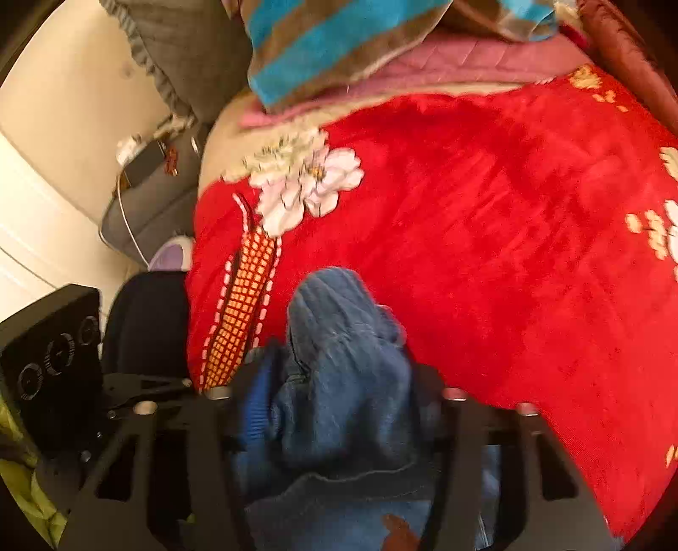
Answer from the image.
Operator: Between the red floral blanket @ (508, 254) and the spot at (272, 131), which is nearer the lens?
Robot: the red floral blanket @ (508, 254)
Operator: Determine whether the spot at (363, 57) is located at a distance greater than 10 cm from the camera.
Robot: yes
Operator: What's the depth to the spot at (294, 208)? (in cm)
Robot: 19.1 cm
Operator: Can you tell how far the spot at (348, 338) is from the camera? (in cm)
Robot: 8.5 cm
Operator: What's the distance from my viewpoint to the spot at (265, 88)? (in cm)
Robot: 27.3 cm
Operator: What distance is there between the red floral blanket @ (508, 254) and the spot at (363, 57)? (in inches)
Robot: 10.6 in
